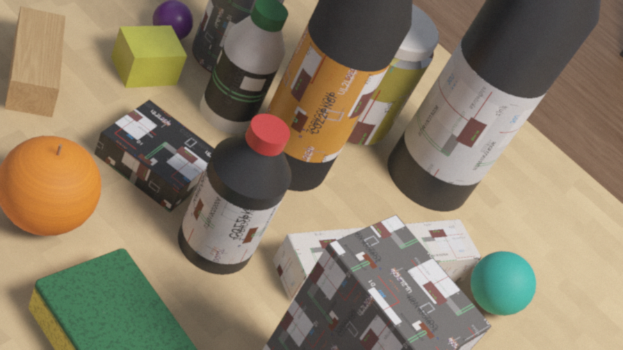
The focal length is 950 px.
(1) What distance separates the block located at (148,56) from the camera? Answer in a sentence.
Solution: Judging by eye, the block located at (148,56) is 848 mm from the camera.
(2) How distant is the ball located at (503,283) from the block located at (148,56)? Answer in a sentence.
Solution: The straight-line distance between the block located at (148,56) and the ball located at (503,283) is 370 mm.
(3) Please determine how far apart the surface at (333,221) and the box located at (155,154) are. Answer in a sentence.
Solution: As the crow flies, the surface at (333,221) to the box located at (155,154) is 173 mm.
(4) Estimate the distance from the camera to the box located at (155,154). Answer in a sentence.
Solution: The depth of the box located at (155,154) is 784 mm.
(5) Estimate the true distance between the surface at (448,28) and the surface at (404,160). Answer in a sentence.
Solution: The Euclidean distance from the surface at (448,28) to the surface at (404,160) measures 1642 mm.
(6) Give me the range from the camera to the ball located at (503,283). Answer in a sentence.
Solution: The depth of the ball located at (503,283) is 807 mm.
